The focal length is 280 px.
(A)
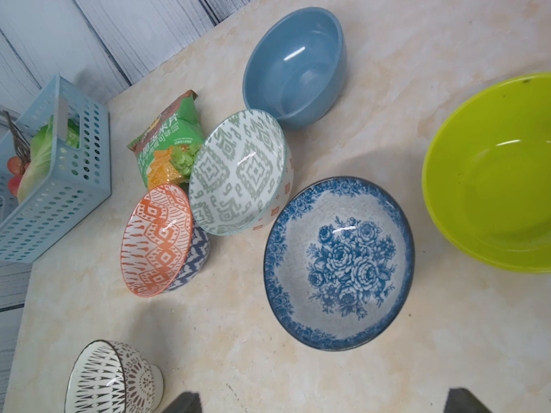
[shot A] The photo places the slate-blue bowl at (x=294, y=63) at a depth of 12.8 in.
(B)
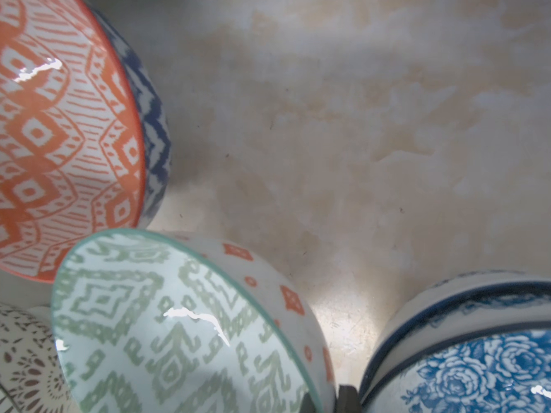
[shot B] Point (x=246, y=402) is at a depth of 4.7 in.
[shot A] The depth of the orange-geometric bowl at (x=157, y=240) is 14.4 in.
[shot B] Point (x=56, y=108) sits 5.8 in from the camera.
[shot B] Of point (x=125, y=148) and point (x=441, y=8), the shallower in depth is point (x=441, y=8).
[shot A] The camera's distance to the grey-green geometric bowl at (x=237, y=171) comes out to 12.9 in.
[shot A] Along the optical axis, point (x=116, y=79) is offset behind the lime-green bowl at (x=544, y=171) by 16.8 in.
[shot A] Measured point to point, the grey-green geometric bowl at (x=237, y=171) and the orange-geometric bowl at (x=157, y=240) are 5.2 in apart.
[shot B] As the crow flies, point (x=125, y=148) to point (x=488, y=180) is 6.8 in.
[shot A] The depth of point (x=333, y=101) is 10.8 in.
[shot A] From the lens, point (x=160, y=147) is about 15.0 in away.
